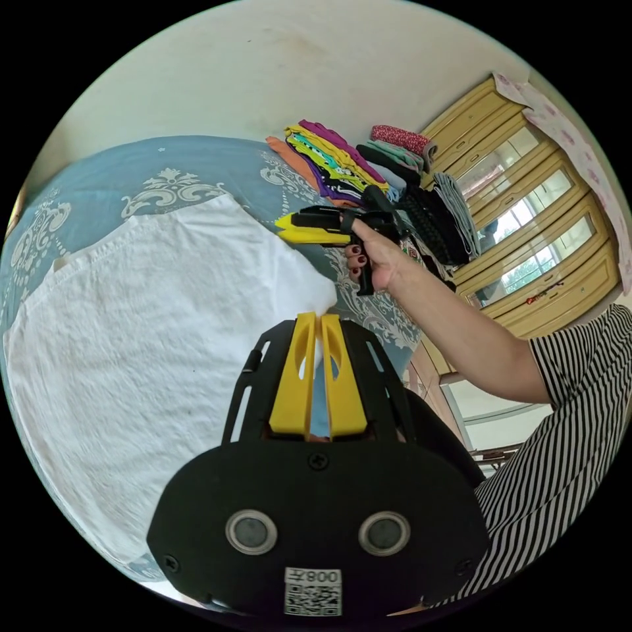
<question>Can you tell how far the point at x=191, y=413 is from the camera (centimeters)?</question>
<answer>20.0 centimeters</answer>
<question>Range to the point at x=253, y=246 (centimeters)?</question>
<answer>35.7 centimeters</answer>
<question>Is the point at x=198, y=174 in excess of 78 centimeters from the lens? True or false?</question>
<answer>False</answer>
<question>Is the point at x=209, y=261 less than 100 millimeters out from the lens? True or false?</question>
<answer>False</answer>
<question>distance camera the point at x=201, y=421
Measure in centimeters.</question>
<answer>20.2 centimeters</answer>
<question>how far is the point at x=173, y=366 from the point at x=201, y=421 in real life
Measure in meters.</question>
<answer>0.087 meters</answer>
